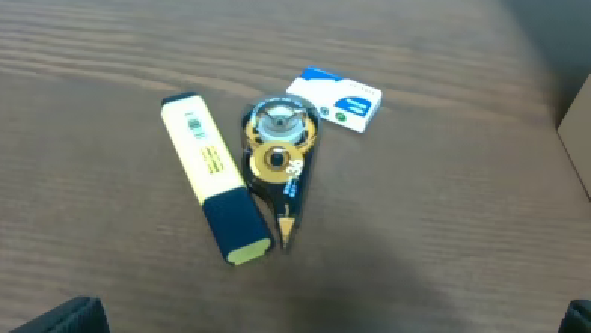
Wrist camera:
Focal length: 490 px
Verify: the point at <229, 160> has smaller depth from the camera than the point at <14, 32>. Yes
Estimate how far the point at <490, 196> lies from the point at <143, 201> in the physical scene. Use inches. Round it. Digits only. 8
Which is the more distant of the point at <490, 196> and the point at <502, 97>? point at <502, 97>
Which is nearer to the camera, would you say: the point at <285, 143> or the point at <148, 330>? point at <148, 330>
please estimate depth for the point at <143, 201>
Use inches. Round it. Digits only. 10
Could you work out the distance between the point at <14, 32> and the point at <285, 143>? Use inches. Round it. Digits only. 9
Distance between the point at <148, 330> and the point at <229, 160> please
Use inches. Round it. Digits only. 4
